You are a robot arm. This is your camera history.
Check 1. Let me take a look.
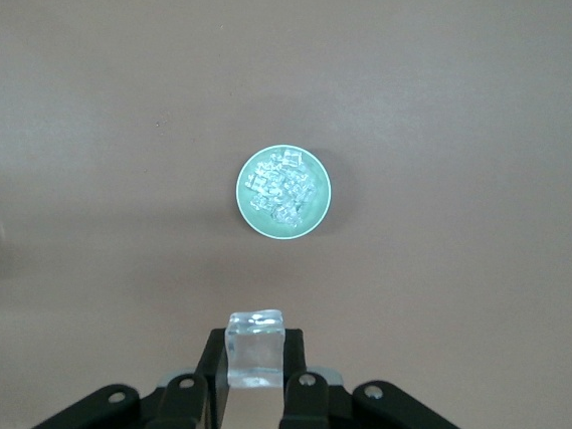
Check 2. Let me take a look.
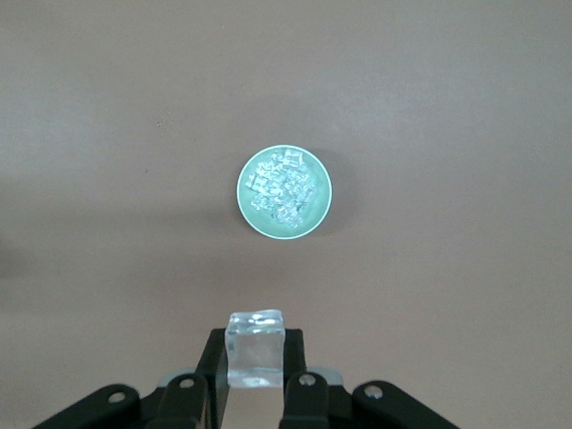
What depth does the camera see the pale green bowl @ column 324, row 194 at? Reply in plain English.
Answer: From the lens, the pale green bowl @ column 324, row 194 is about 55.9 cm away.
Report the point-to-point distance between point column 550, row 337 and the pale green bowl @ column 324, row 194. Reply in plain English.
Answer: Taking depth into account, point column 550, row 337 and the pale green bowl @ column 324, row 194 are 42.6 cm apart.
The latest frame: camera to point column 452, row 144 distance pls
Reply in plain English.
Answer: From the look of it, point column 452, row 144 is 57.4 cm from the camera.
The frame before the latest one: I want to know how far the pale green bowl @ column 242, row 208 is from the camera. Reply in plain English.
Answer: The distance from the camera to the pale green bowl @ column 242, row 208 is 56.2 cm.
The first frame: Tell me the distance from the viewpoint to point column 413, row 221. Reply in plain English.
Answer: Relative to the camera, point column 413, row 221 sits at a depth of 59.6 cm.
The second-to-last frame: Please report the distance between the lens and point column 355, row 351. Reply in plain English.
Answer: The depth at point column 355, row 351 is 63.8 cm.
